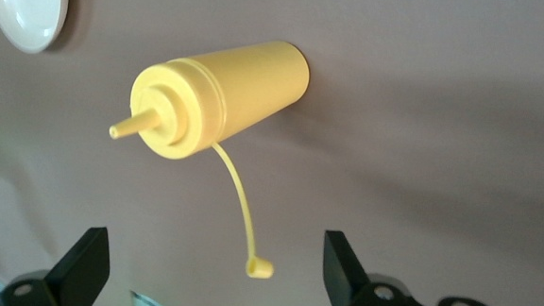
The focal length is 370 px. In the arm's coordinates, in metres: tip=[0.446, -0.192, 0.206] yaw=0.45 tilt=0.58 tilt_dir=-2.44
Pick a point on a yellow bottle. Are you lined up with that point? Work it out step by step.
Yellow bottle: at (218, 98)
Spot straight below the gripper: (351, 119)
Gap right in the picture ≈ -0.044 m
Gap up in the picture ≈ 0.045 m
Picture right, in the arm's axes = (cos(yaw), sin(yaw)) = (cos(0.45), sin(0.45)) = (0.900, 0.435)
Picture up, in the arm's axes = (-sin(yaw), cos(yaw)) = (-0.435, 0.900)
Move = gap right × picture right + gap up × picture up = -0.044 × (0.900, 0.435) + 0.045 × (-0.435, 0.900) = (-0.059, 0.021) m
Goal = tip + move = (0.446, -0.192) + (-0.059, 0.021) = (0.387, -0.171) m
Length of the move = √((-0.059)² + 0.021²) = 0.063 m
Lined up (within 0.02 m)? 0.063 ≥ 0.02, so no
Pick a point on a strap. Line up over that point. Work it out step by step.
Strap: at (260, 265)
Spot straight below the gripper: (351, 119)
Gap right in the picture ≈ 0.006 m (measured in the arm's xy plane; from this camera angle, the point appears left of the landing spot)
Gap up in the picture ≈ -0.031 m
Picture right, in the arm's axes = (cos(yaw), sin(yaw)) = (cos(0.45), sin(0.45)) = (0.900, 0.435)
Picture up, in the arm's axes = (-sin(yaw), cos(yaw)) = (-0.435, 0.900)
Move = gap right × picture right + gap up × picture up = 0.006 × (0.900, 0.435) + (-0.031) × (-0.435, 0.900) = (0.019, -0.025) m
Goal = tip + move = (0.446, -0.192) + (0.019, -0.025) = (0.465, -0.217) m
Length of the move = √(0.019² + (-0.025)²) = 0.031 m
Lined up before the move (within 0.02 m)? 0.031 ≥ 0.02, so no
